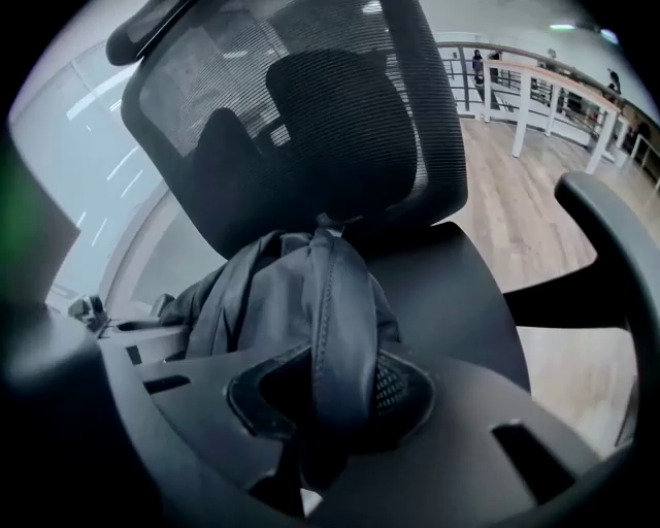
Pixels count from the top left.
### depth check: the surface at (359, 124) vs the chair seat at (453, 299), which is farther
chair seat at (453, 299)

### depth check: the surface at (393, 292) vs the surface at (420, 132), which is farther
surface at (393, 292)

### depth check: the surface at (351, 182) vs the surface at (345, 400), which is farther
surface at (351, 182)

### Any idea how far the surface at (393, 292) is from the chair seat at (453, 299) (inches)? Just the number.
3.5

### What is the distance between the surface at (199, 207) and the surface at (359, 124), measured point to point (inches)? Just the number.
11.2

